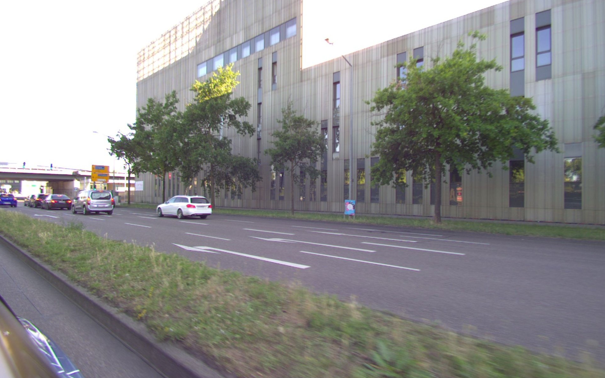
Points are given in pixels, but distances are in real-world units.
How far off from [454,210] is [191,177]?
77.3 feet

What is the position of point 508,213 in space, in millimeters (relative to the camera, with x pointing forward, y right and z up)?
(19933, 12831, -1458)

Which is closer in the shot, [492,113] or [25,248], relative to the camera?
[25,248]

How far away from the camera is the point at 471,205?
21253mm

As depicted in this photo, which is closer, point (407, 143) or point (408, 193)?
point (407, 143)

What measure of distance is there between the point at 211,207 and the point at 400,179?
464 inches

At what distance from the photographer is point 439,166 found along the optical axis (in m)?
20.0

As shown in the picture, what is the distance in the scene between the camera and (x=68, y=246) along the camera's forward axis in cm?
716

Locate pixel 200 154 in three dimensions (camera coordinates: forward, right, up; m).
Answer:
(25.41, -8.25, 2.72)

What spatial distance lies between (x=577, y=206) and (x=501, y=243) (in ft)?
35.8

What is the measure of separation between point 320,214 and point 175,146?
14850 millimetres

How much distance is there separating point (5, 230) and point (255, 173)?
20240 mm

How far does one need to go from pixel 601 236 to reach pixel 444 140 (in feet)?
21.7

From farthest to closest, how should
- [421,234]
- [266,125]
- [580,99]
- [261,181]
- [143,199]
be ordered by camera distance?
[143,199] > [266,125] > [261,181] > [580,99] > [421,234]

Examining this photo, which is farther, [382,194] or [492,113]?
[382,194]

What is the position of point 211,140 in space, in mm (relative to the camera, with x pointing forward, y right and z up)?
(31207, -9068, 4711)

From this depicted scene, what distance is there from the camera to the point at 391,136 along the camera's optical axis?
17.1 metres

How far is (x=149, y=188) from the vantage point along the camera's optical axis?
5291 cm

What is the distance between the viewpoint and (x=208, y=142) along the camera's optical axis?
28.6m

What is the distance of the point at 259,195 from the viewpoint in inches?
1375

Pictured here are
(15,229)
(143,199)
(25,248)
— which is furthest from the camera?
(143,199)

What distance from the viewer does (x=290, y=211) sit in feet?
87.7

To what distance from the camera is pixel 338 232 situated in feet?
44.8
